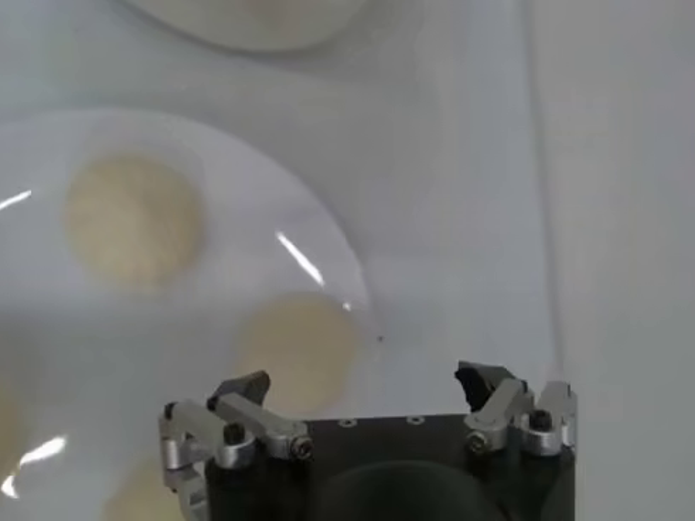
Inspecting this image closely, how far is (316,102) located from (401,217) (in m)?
0.123

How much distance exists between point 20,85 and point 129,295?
14.8cm

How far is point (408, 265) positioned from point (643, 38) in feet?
1.756

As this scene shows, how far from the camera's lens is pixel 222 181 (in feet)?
1.083

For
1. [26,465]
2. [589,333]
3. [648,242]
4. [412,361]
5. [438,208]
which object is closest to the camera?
[26,465]

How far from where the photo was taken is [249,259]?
0.337m

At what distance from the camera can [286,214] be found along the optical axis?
0.350m

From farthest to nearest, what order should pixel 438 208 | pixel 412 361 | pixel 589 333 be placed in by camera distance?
pixel 589 333 > pixel 438 208 > pixel 412 361

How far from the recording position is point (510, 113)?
51.3cm

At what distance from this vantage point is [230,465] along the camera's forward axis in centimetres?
14.1

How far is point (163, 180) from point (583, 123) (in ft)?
1.622

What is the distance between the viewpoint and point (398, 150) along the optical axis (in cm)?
43.1

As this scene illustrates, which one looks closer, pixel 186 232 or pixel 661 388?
pixel 186 232

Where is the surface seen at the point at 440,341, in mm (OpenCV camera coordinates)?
(83, 73, 418)

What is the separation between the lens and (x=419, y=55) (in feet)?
1.522

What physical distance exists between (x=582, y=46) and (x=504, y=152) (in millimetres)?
221

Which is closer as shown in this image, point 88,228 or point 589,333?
point 88,228

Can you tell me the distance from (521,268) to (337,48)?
28.0 centimetres

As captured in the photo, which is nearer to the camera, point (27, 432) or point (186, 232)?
point (27, 432)

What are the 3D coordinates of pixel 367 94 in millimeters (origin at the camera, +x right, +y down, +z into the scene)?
(18, -150, 424)

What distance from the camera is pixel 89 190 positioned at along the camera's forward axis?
28.7 cm

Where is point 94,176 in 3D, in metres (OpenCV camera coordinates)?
(-0.158, -0.052, 0.288)

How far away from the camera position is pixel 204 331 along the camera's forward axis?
1.037 feet
